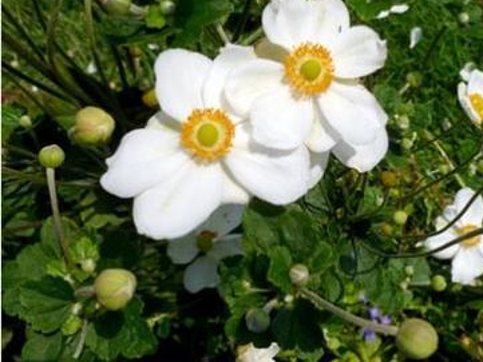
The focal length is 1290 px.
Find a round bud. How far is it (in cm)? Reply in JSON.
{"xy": [416, 338], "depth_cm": 41.5}
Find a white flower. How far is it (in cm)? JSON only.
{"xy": [197, 152], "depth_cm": 42.7}
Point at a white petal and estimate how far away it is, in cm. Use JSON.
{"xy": [179, 202], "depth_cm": 42.0}
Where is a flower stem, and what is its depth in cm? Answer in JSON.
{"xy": [348, 314], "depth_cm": 43.0}
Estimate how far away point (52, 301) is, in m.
0.445
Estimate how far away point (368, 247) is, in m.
0.508
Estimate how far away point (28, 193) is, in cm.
57.2
